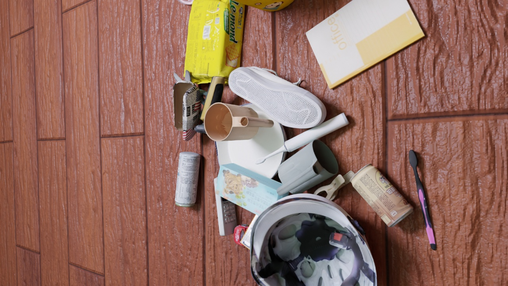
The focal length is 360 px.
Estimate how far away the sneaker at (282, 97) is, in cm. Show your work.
Edges: (229, 73), (323, 121)
Actual size across the view ~ 23.4 cm
Apparent size = sqrt((323 - 229)**2 + (121 - 73)**2) = 106 px
Depth = focal length * actual size / apparent size = 360 * 23.4 / 106 = 79.5 cm
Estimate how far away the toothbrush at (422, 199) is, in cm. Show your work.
Edges: (411, 149), (435, 250)
Actual size across the view ~ 19.2 cm
Apparent size = sqrt((435 - 411)**2 + (250 - 149)**2) = 104 px
Depth = focal length * actual size / apparent size = 360 * 19.2 / 104 = 66.5 cm
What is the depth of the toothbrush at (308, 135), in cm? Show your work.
Edges: (255, 163), (346, 117)
Actual size across the view ~ 21.9 cm
Apparent size = sqrt((346 - 255)**2 + (163 - 117)**2) = 102 px
Depth = focal length * actual size / apparent size = 360 * 21.9 / 102 = 77.3 cm
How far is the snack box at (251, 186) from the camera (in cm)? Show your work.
Edges: (219, 167), (287, 194)
Actual size across the view ~ 16.7 cm
Apparent size = sqrt((287 - 219)**2 + (194 - 167)**2) = 73 px
Depth = focal length * actual size / apparent size = 360 * 16.7 / 73 = 82.4 cm
